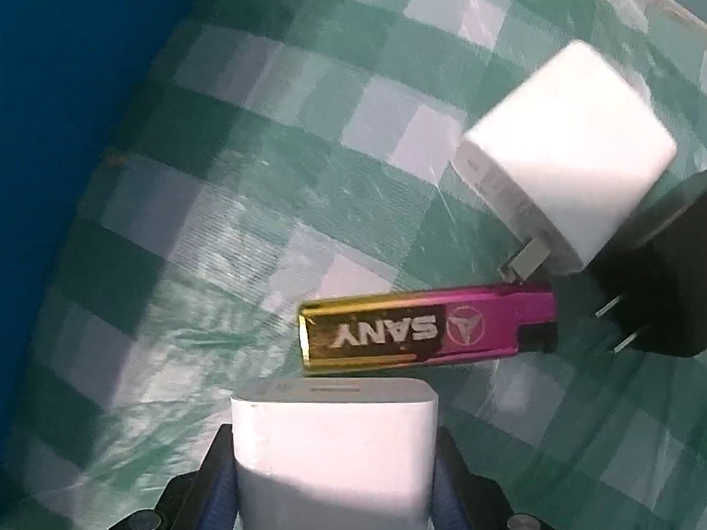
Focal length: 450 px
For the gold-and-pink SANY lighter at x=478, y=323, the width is 2 cm.
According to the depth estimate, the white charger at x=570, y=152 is 10 cm from the camera.
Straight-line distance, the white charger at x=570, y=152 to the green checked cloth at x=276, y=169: 9 cm.
